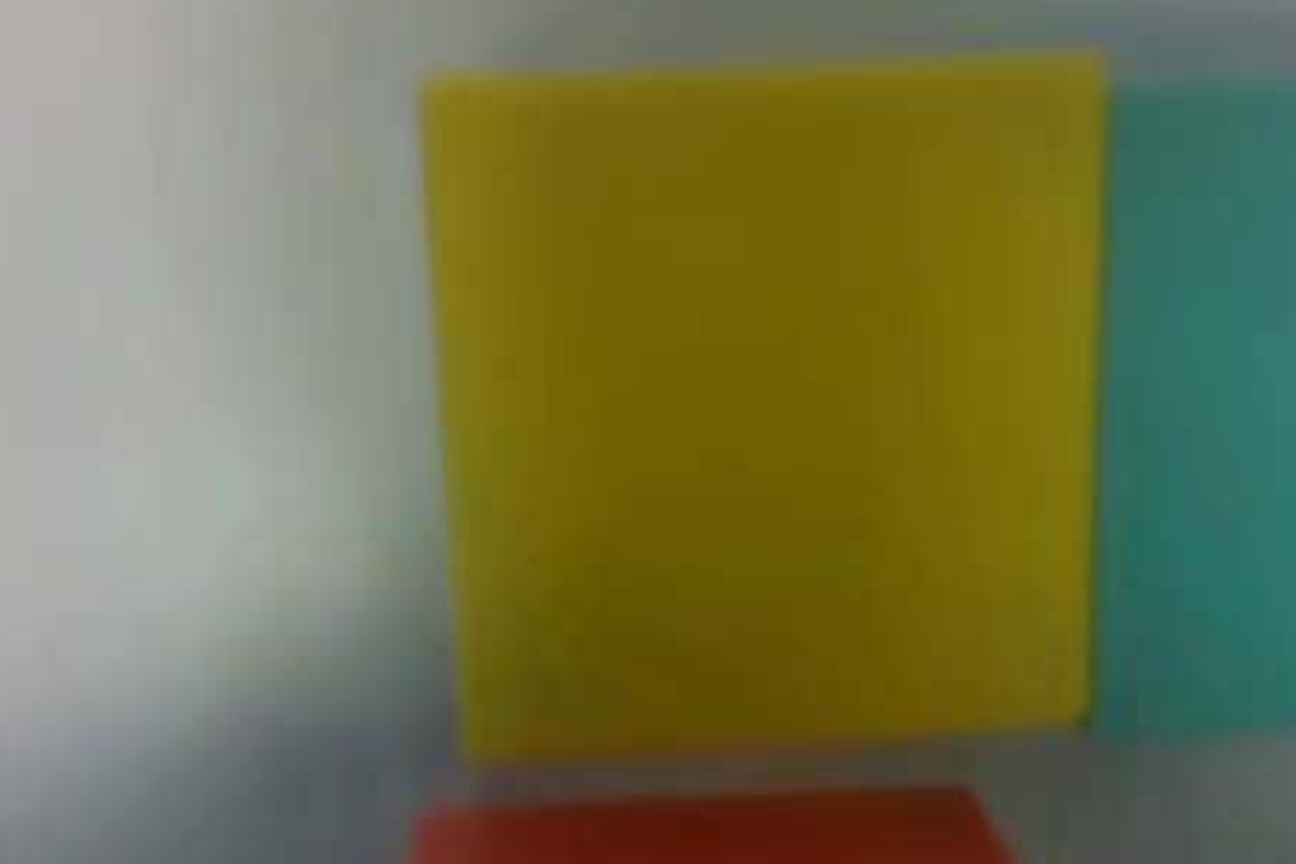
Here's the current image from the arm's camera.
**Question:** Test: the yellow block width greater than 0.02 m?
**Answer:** Yes.

